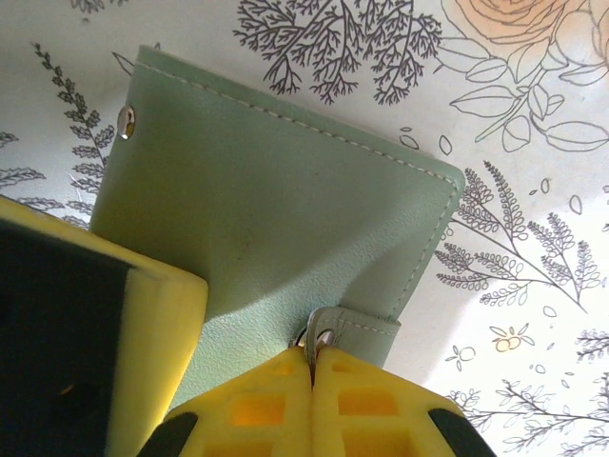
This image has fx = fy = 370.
how far away is the surface at (x=531, y=140) from the camera in this shot
I need it in m.
about 0.103 m
Order the surface at (x=494, y=361) and the surface at (x=552, y=86) by distance to the camera: which is closest?
the surface at (x=552, y=86)
The surface at (x=421, y=291) is how far from the camera (m)?
about 0.114 m
Give me the range from the camera to the surface at (x=372, y=62). I need it in m.
about 0.091 m
